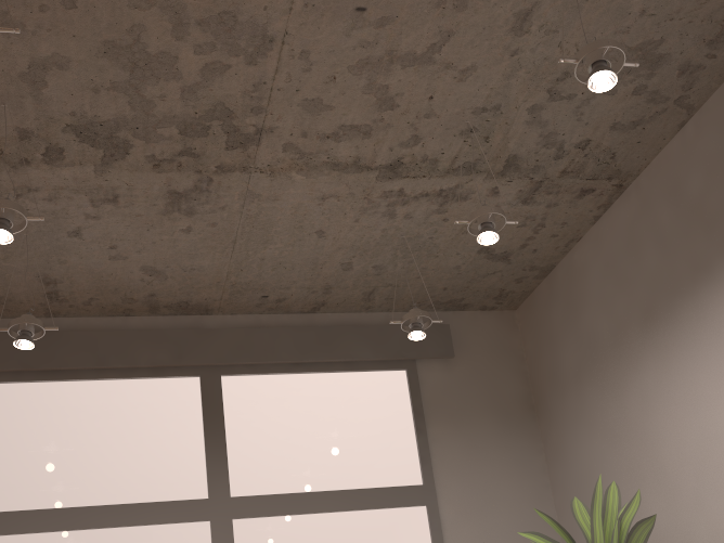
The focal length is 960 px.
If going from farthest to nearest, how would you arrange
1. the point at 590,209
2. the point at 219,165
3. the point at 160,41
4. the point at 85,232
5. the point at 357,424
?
the point at 357,424 > the point at 590,209 > the point at 85,232 > the point at 219,165 > the point at 160,41

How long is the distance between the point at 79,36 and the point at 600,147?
6.38ft

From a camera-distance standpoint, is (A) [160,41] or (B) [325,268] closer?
(A) [160,41]

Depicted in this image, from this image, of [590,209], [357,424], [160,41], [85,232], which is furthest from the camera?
[357,424]

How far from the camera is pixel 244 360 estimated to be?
4.51 m

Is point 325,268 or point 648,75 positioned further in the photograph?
point 325,268

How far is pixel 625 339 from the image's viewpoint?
3997 millimetres

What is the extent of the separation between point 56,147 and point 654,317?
2.32m

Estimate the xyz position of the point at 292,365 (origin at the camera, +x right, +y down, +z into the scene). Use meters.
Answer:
(-0.34, 0.45, 4.59)

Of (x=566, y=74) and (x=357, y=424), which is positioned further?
(x=357, y=424)

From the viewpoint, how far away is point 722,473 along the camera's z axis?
11.0 feet

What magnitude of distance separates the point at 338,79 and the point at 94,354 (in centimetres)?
194

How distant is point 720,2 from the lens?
3.04 meters

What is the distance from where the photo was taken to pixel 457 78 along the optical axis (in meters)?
3.21

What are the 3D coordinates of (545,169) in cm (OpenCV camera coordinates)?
(72, -39, 380)

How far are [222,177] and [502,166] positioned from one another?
1.07 m

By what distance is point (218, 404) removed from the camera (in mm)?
4411

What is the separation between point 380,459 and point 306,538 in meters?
0.53

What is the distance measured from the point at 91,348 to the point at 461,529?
1914mm

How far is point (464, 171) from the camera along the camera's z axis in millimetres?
3736

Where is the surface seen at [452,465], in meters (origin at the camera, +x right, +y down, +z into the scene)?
(0.44, 0.94, 4.56)

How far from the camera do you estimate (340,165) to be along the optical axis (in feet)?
11.8

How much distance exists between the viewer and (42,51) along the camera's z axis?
9.33 feet
